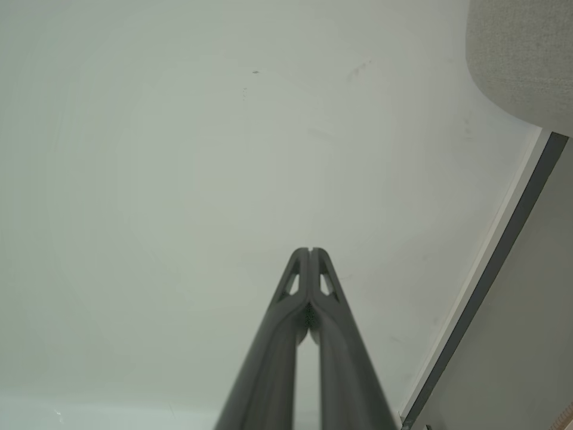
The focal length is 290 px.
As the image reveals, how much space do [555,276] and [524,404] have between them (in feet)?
0.907

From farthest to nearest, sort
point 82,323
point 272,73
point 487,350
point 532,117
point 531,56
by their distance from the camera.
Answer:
1. point 82,323
2. point 487,350
3. point 272,73
4. point 532,117
5. point 531,56

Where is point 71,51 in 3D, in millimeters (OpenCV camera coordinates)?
(-338, -257, 498)

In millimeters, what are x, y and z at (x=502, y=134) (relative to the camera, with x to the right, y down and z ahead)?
(391, -148, 506)

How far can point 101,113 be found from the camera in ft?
1.770

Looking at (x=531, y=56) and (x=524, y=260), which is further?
(x=524, y=260)

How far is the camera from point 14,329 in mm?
783

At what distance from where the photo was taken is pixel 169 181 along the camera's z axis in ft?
1.932

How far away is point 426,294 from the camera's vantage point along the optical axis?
67.6 cm

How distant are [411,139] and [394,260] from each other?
0.267 meters

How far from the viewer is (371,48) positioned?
0.467m

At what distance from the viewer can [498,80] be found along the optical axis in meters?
0.293

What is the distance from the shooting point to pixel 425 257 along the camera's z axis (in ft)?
2.066

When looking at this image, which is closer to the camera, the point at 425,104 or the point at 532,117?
the point at 532,117

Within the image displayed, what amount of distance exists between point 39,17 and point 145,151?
0.239 meters

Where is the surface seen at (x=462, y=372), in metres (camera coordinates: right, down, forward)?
(0.483, 0.433, 0.726)

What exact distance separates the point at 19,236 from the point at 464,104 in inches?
36.13

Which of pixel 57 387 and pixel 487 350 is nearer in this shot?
pixel 487 350

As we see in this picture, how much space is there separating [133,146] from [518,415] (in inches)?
36.85

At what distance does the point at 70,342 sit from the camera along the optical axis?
0.798 metres

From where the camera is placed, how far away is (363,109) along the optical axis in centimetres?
50.7

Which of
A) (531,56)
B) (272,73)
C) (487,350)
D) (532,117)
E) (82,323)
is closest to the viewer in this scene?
(531,56)

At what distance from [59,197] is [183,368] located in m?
0.549
